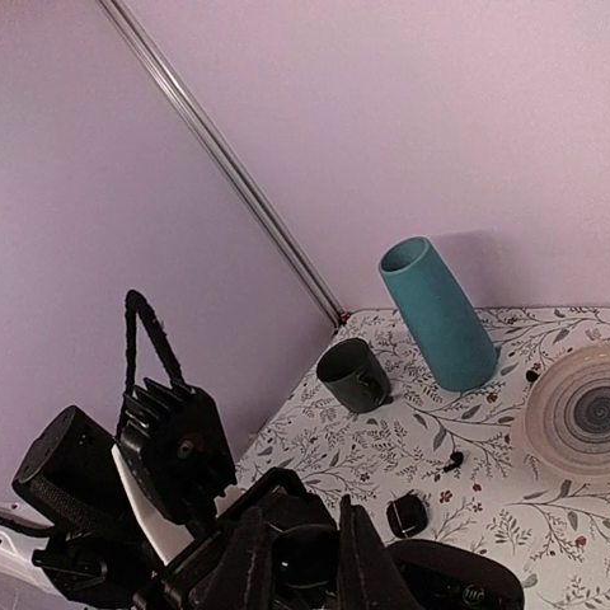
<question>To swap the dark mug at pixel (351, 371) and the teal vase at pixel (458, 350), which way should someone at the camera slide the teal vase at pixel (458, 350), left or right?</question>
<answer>Left.</answer>
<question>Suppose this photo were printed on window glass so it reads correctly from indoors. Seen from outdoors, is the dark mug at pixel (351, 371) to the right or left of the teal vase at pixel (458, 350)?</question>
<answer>Right.</answer>
